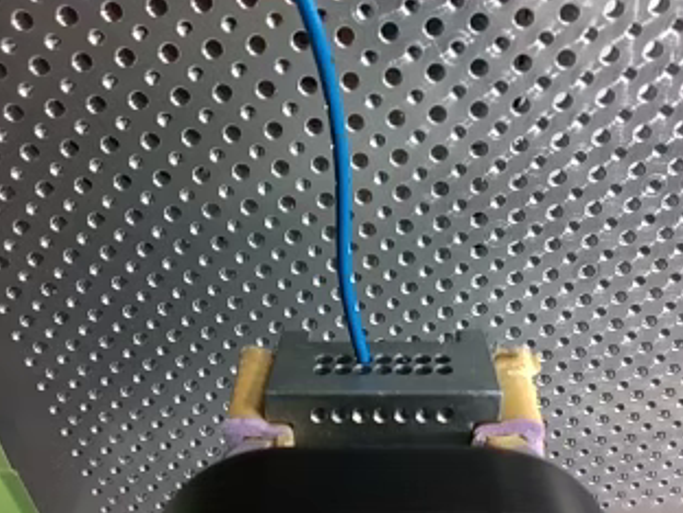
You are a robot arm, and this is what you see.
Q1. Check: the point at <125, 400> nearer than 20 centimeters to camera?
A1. No.

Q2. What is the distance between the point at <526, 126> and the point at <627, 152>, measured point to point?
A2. Estimated: 5.5 centimeters.

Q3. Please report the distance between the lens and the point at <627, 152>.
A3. Close to 32.7 centimeters.

